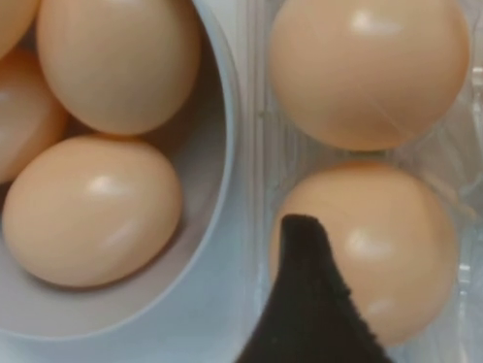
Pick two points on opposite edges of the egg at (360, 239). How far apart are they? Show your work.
Real size ≈ 4.5 cm
Endpoints: (286, 197), (451, 291)
Size in pixels = √((451 − 286)² + (291 − 197)²) = 190 px
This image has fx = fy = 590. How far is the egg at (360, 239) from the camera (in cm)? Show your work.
Distance from the camera = focal length × real size ÷ size in pixels = 590 × 4.5 ÷ 190 = 14.0 cm
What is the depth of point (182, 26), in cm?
15.6
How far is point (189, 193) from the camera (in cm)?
19.1
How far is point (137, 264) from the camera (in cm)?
16.9
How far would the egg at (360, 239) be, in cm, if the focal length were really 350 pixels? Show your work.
Distance from the camera = focal length × real size ÷ size in pixels = 350 × 4.5 ÷ 190 = 8.3 cm
